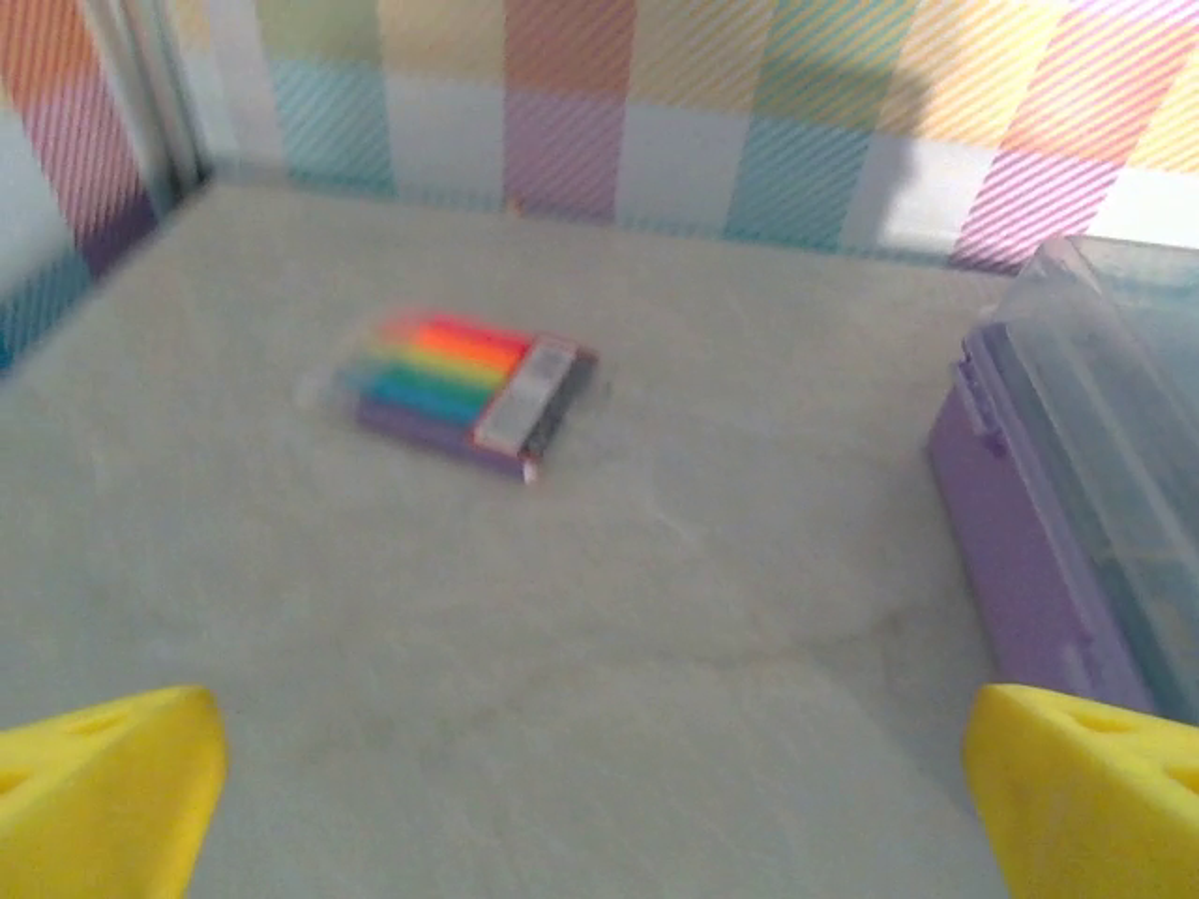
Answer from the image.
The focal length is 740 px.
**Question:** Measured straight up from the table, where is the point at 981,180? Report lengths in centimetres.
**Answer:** Its height is 5.4 cm.

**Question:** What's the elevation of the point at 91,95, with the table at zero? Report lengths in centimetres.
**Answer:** It's 6.2 cm up.

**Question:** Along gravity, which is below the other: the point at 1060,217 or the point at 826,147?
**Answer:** It's the point at 1060,217.

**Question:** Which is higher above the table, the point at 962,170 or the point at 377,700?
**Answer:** It's the point at 962,170.

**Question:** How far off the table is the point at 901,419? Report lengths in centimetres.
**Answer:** It's 0.0 cm up.

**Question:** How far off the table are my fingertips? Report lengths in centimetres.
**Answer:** The tips are 17.4 cm up.

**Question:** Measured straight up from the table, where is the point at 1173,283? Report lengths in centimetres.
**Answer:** It's 10.5 cm up.

